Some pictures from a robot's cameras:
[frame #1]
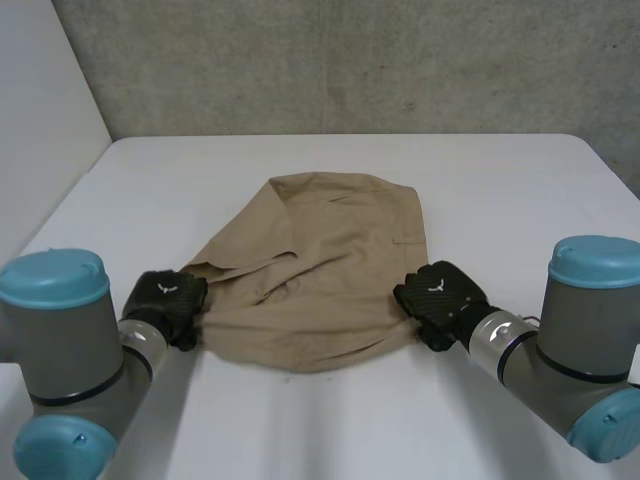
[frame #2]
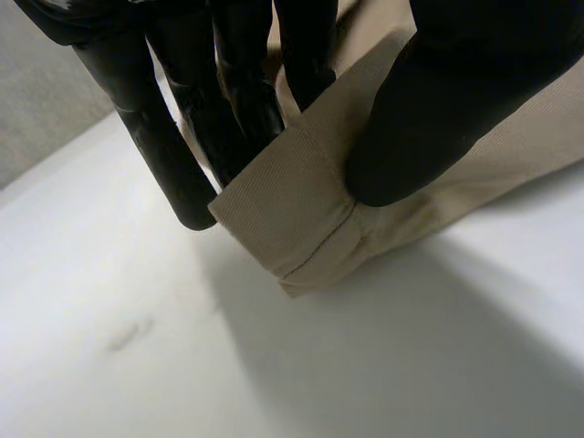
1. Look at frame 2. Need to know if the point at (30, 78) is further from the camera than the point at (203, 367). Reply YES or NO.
YES
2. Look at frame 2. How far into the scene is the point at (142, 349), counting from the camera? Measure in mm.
169
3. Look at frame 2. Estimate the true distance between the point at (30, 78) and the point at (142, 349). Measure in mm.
598
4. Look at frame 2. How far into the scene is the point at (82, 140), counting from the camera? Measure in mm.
580
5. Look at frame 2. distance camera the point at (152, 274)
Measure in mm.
207
